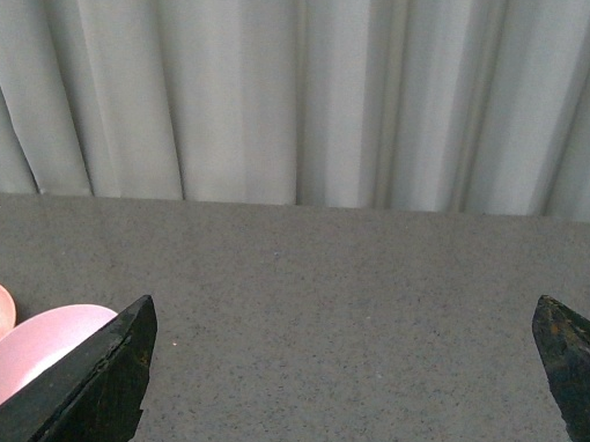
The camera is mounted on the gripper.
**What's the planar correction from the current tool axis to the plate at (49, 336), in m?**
0.244 left, then 0.255 down

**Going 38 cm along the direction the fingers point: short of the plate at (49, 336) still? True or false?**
False

